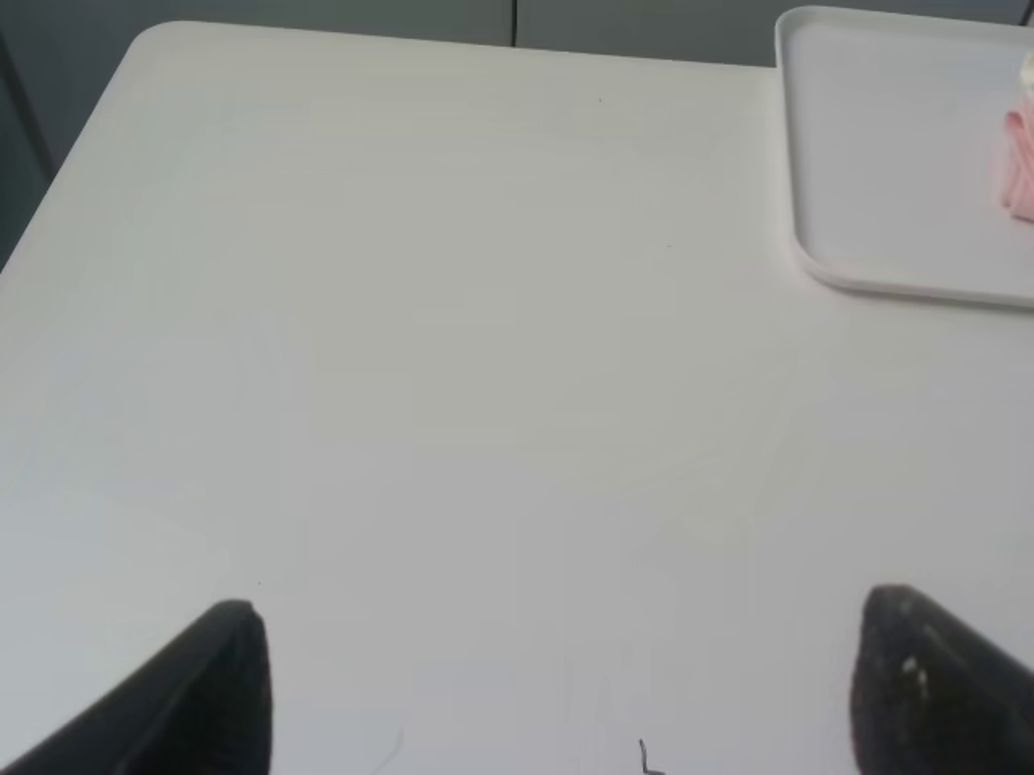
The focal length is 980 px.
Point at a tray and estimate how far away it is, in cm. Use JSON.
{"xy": [895, 100], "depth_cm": 65.0}
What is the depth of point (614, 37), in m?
0.694
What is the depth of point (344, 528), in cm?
41.7
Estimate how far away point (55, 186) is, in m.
0.543
